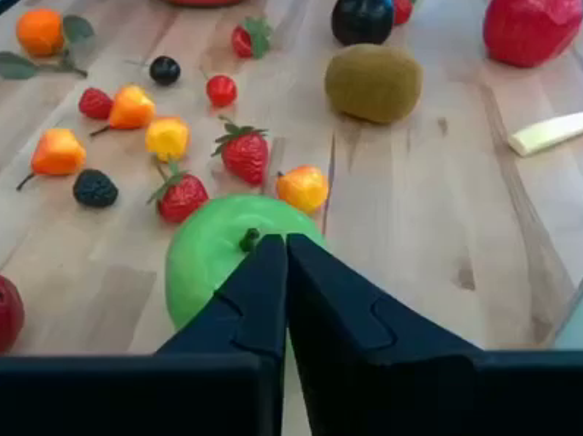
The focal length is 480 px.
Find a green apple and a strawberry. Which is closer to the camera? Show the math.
Green apple: at (216, 237), depth ≈ 20.4 cm
Strawberry: at (242, 144), depth ≈ 31.1 cm
Comparison: 20.4 < 31.1
Closer to the camera: green apple
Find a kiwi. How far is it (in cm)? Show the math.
Location: (372, 73)
Endpoints: (327, 71), (420, 94)
Size in pixels = √((420 − 327)² + (94 − 71)²) = 96 px
Actual size ≈ 7.0 cm
Depth = focal length × actual size ÷ size in pixels = 480 × 7.0 ÷ 96 = 35.0 cm
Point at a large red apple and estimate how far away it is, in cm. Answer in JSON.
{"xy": [535, 13], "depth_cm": 39.6}
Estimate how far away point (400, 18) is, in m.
0.485
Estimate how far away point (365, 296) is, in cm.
7.4
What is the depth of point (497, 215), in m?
0.303
